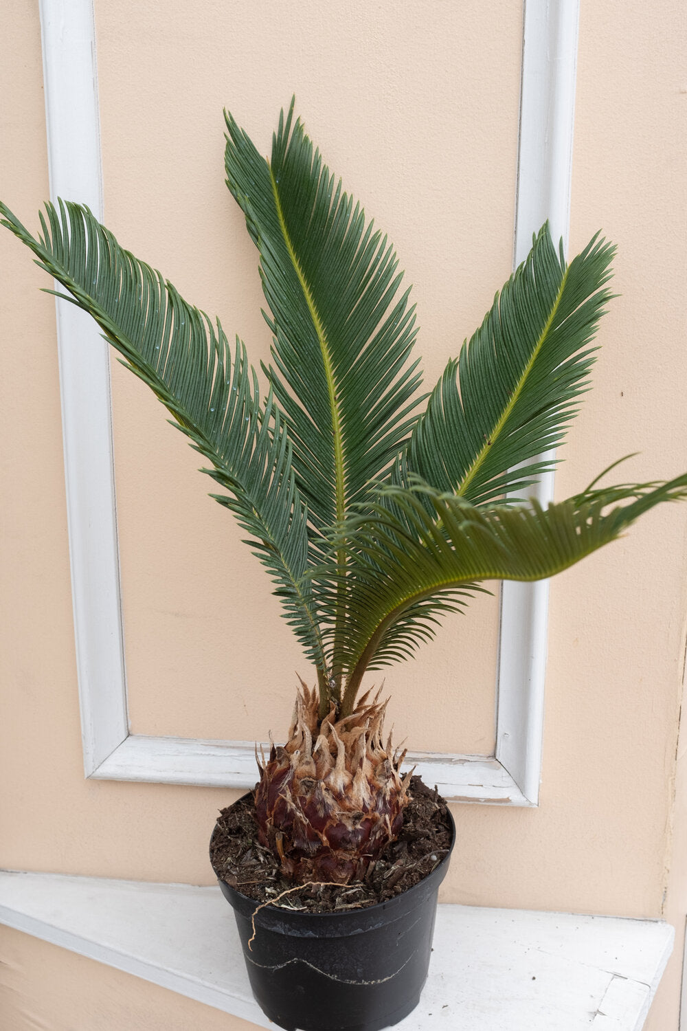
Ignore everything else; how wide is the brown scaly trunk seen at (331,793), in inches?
4.1 in

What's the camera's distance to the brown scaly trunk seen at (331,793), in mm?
644 mm

